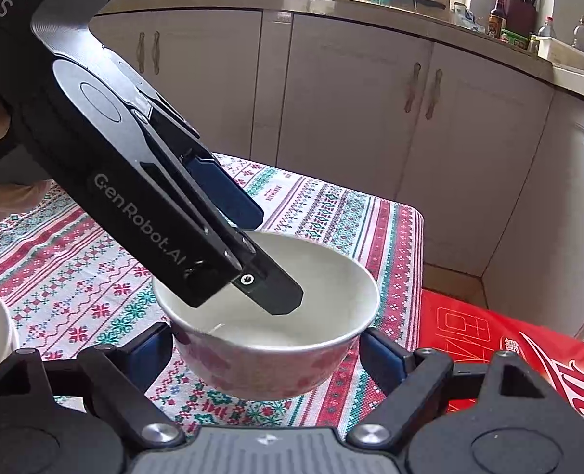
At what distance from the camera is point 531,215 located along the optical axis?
2.761 ft

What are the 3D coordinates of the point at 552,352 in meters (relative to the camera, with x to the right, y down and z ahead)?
(0.271, 0.115, 0.283)

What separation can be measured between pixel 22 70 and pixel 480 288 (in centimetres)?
125.0

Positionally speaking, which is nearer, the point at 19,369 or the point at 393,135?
the point at 19,369

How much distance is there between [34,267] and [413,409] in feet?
1.095

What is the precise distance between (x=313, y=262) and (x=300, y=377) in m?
0.073

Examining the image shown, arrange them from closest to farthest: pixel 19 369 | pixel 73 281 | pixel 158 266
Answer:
pixel 19 369 → pixel 158 266 → pixel 73 281

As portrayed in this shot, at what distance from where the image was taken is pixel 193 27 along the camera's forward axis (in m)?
0.915

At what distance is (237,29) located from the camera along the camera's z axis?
89.8cm

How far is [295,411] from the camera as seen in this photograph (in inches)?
8.19

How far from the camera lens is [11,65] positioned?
0.231 feet

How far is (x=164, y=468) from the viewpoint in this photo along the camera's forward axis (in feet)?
0.143

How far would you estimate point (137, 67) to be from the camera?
3.346ft

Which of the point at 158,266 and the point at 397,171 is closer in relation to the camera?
the point at 158,266

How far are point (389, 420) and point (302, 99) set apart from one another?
1.007 meters

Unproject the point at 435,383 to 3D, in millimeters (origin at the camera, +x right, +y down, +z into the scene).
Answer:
(36, 36, 78)

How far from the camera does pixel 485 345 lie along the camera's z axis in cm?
28.6
